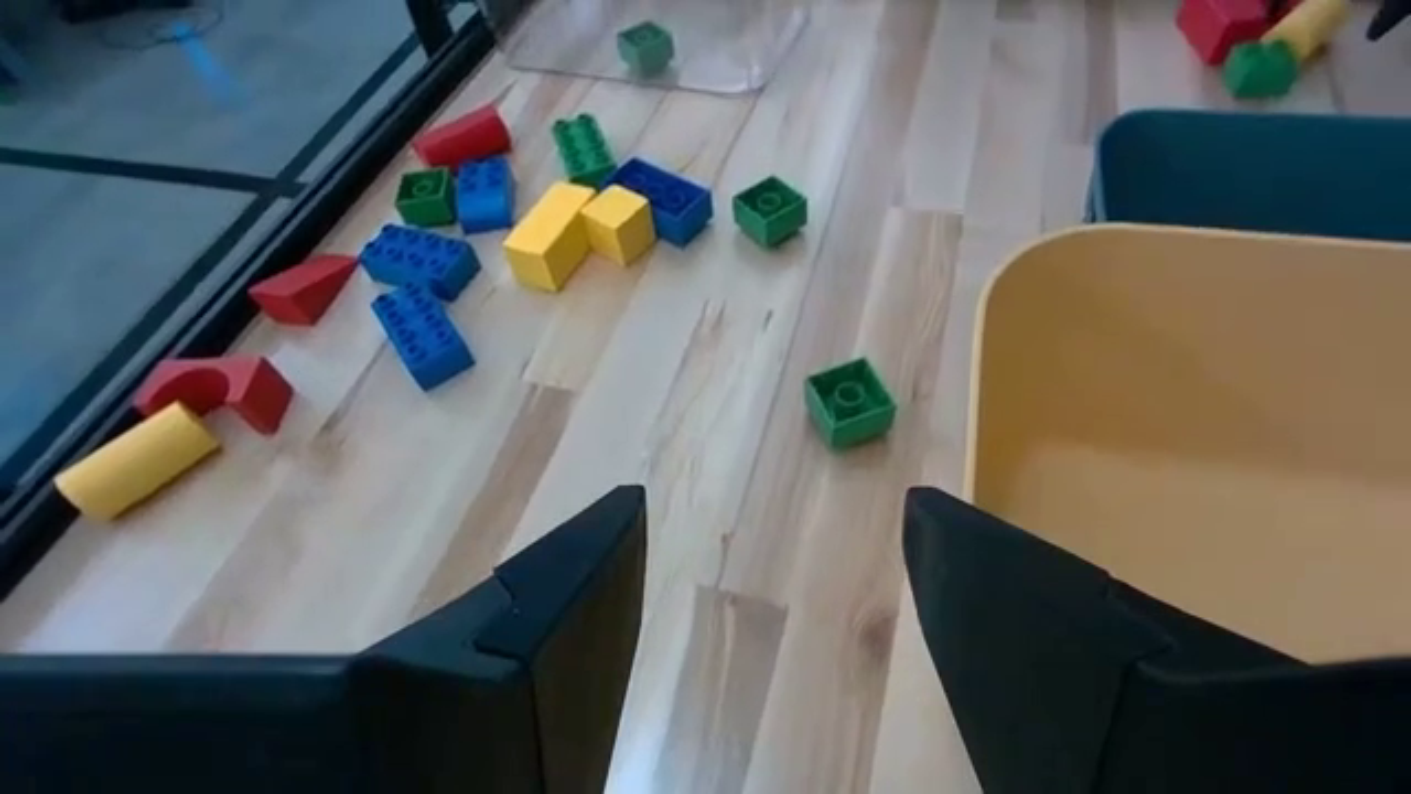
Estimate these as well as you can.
If the yellow cylinder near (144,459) stays put, which way does the blue block near (428,342) go to reach it, right or left?

left

I need the red wedge-like block near (296,294) at the green block near (845,393). Do I move it left or right in the picture?

right

Is the width of the blue block near (428,342) over 10 mm? True or false?

true

Is a gripper opening of 20 mm wide enough to fit around the yellow cylinder? True or false?

false

Picture-wise, is the yellow cylinder up or down from the red wedge-like block near (296,294)?

down

